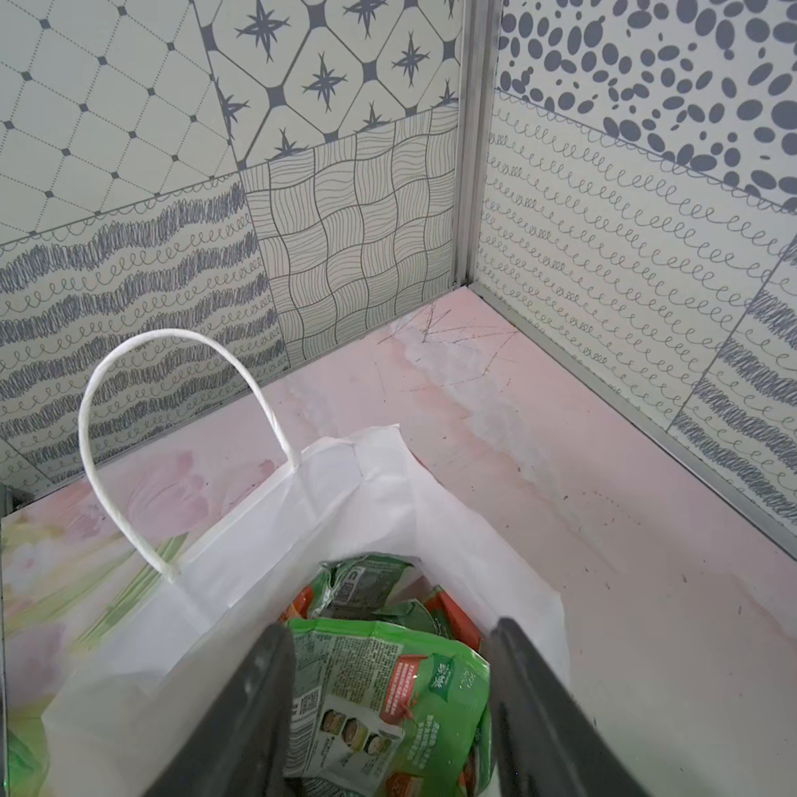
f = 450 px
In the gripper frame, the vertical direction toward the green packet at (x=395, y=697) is down.
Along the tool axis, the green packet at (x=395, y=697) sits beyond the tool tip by 0.12m.
